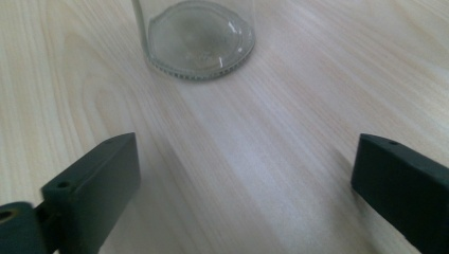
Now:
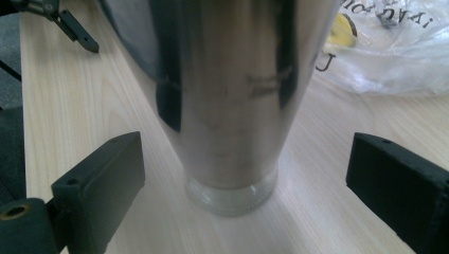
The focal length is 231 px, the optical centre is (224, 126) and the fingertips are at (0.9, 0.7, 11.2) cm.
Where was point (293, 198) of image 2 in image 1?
[277, 61]
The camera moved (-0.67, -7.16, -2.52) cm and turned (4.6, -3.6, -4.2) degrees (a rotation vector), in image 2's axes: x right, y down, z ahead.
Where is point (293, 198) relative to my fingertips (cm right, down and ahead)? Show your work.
Match in image 1: (277, 61)
Lens distortion: small
With the camera's turn undone = (277, 61) rotated by (-4.6, 3.6, 4.2) degrees = (295, 84)
Disparity in y = 84 - 198 = -114 px
Pixels from centre = 84 - 126 = -42 px
Depth = (focal length · move down - pixels from centre · move ahead) / disparity = (231 · (-7.16) - (-42) · (-2.52)) / (-114) = (-1653.96 - 105.84) / (-114) = -1759.8 / (-114) = 15.4 cm
Right of the camera = (x - centre x) · depth / focal length = (293 - 224) · 15.4 / 231 = 4.6 cm
Down from the camera = (y - centre y) · depth / focal length = (198 - 126) · 15.4 / 231 = 4.8 cm
Offset = (right, down, depth) - fingertips = (4.6, 4.8, 15.4) - (0.9, 0.7, 11.2) = (3.7, 4.1, 4.2) cm
Between the fingers? no
